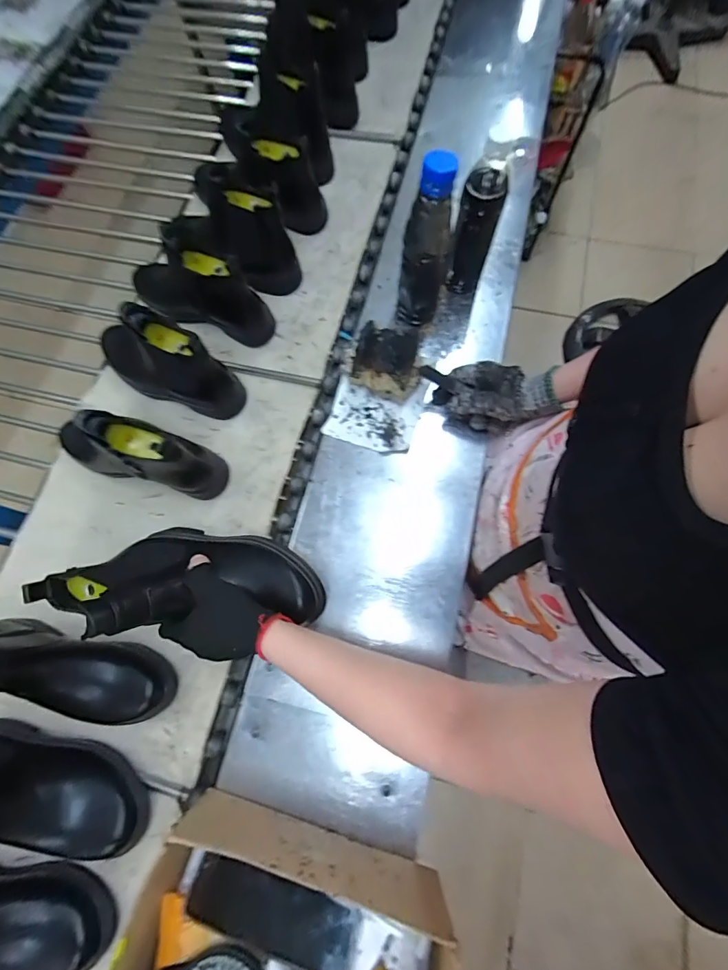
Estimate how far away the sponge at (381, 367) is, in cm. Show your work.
Endpoints: (396, 326), (396, 402)
Physical span ≈ 10.7 cm
Span in pixels = 402 - 326 = 76 px
Focal length ≈ 400 px
Distance from the camera = focal length · physical span / span in pixels = 400 · 10.7 / 76 = 56.3 cm
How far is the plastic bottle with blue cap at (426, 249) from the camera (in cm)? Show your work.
Endpoints: (436, 149), (417, 327)
Physical span ≈ 23.8 cm
Span in pixels = √((436 - 417)² + (327 - 149)²) = 179 px
Distance from the camera = focal length · physical span / span in pixels = 400 · 23.8 / 179 = 53.2 cm
